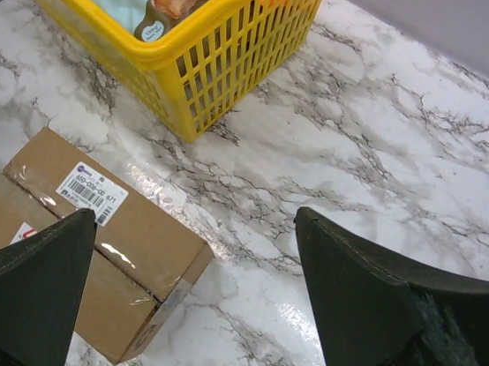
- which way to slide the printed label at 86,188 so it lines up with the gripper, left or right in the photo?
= right
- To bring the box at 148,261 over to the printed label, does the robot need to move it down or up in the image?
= up
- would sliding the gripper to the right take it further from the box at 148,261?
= Yes
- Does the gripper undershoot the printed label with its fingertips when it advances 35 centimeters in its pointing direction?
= No
